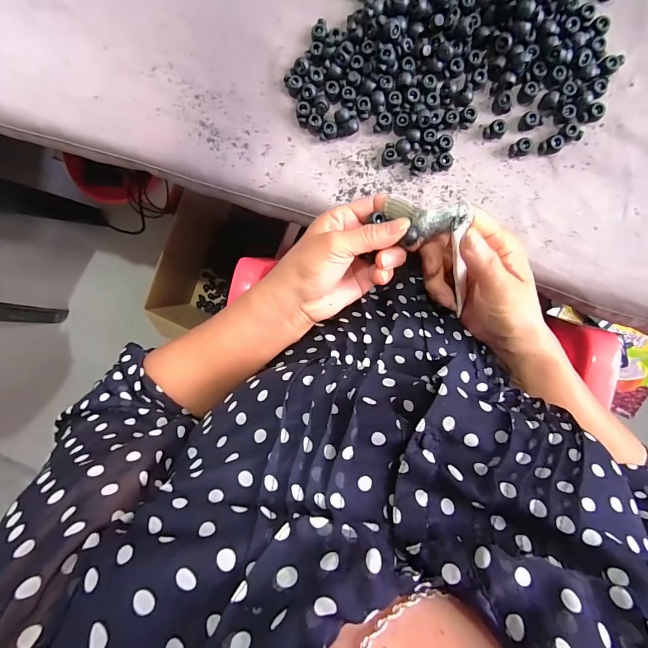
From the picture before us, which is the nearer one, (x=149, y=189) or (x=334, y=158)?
(x=334, y=158)

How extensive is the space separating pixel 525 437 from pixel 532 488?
0.098ft

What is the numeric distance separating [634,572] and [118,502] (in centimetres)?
25.9

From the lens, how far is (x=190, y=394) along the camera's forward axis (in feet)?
0.985

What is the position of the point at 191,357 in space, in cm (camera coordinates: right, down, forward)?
(-11.5, 2.9, 29.8)

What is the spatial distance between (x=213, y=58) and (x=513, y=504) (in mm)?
454

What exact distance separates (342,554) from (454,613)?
6.1 centimetres

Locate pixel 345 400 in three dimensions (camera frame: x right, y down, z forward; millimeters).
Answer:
(14, 46, 206)

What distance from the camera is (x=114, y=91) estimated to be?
1.172 feet

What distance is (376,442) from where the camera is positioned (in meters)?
0.192

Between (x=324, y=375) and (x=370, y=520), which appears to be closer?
(x=370, y=520)

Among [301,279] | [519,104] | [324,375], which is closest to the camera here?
[324,375]

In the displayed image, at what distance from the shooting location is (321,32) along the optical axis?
316 millimetres

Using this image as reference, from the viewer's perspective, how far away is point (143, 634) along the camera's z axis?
0.133 metres

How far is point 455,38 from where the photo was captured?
299 millimetres

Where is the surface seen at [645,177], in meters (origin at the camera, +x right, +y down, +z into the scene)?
(0.302, -0.138, 0.304)

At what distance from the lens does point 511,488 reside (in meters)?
0.175

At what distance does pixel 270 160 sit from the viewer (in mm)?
343

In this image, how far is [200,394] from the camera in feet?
0.995

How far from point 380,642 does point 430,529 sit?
5.4cm

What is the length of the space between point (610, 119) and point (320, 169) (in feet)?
0.907

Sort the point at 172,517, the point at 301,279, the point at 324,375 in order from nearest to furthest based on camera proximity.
the point at 172,517 < the point at 324,375 < the point at 301,279

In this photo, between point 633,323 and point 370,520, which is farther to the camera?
point 633,323
